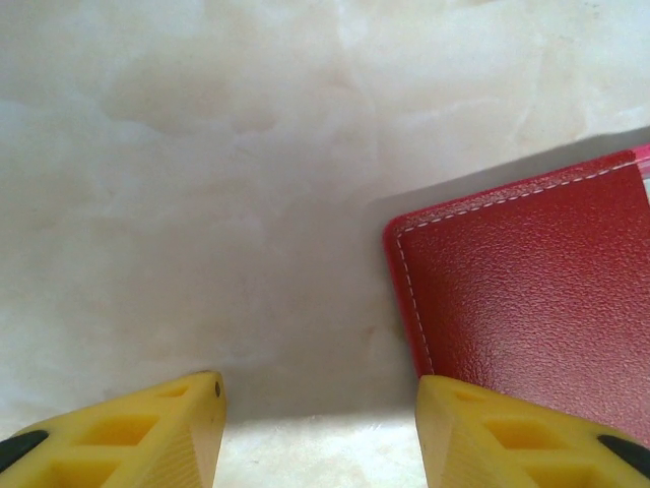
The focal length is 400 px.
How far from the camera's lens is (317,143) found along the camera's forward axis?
0.09 meters

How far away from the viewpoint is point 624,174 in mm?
90

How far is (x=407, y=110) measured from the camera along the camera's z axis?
0.09m

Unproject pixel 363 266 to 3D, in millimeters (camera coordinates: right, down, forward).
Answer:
(10, 4, 93)

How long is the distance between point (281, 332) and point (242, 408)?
0.071 ft

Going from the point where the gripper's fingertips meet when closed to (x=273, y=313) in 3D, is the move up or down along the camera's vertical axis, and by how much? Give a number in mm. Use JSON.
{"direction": "up", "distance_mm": 19}

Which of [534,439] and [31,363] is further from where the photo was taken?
[31,363]

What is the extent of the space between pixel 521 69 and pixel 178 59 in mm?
74

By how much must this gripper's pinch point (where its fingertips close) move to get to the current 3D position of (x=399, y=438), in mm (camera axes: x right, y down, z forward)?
(20, 15, 8)

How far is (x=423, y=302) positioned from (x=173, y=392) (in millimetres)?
57

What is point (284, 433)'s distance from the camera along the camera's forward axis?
99 millimetres

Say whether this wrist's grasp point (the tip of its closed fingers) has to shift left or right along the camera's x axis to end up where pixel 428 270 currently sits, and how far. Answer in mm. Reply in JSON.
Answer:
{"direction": "right", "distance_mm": 24}

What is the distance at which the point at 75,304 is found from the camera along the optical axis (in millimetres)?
89

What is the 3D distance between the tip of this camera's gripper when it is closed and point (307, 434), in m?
0.01

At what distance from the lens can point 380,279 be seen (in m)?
0.09

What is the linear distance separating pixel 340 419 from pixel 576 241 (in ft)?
0.23

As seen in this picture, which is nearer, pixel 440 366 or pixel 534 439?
pixel 534 439

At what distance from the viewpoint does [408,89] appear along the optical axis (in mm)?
86

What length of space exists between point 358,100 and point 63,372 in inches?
3.59

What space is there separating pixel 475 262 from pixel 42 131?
98 millimetres

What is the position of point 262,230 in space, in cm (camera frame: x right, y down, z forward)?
(-1.2, -0.4, 8.9)

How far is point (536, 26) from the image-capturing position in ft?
0.28

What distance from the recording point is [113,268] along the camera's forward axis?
0.289 ft

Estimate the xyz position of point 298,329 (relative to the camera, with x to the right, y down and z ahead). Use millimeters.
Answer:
(-5, 19, 94)
